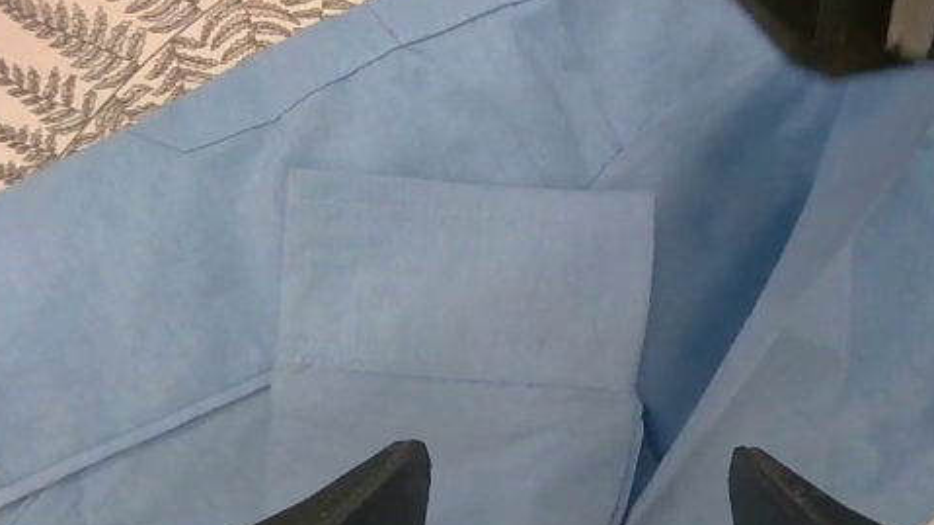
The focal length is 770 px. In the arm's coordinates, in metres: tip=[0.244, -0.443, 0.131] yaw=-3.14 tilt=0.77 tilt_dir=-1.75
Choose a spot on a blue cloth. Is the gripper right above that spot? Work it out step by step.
Blue cloth: at (527, 217)
Spot straight below the gripper: (529, 396)
Gap right in the image ≈ 0.000 m
Gap up in the image ≈ 0.053 m
Image right, in the arm's axes = (cos(yaw), sin(yaw)) = (cos(-3.14), sin(-3.14)) = (-1.000, -0.002)
Image up, in the arm's axes = (-sin(yaw), cos(yaw)) = (0.002, -1.000)
Move = gap right * image right + gap up * image up = 0.000 * (-1.000, -0.002) + 0.053 * (0.002, -1.000) = (0.000, -0.053) m
Goal = tip + move = (0.244, -0.443) + (0.000, -0.053) = (0.244, -0.496) m
Length of the move = sqrt(0.000^2 + (-0.053)^2) = 0.053 m
Lined up (within 0.02 m)? 0.053 >= 0.02, so no
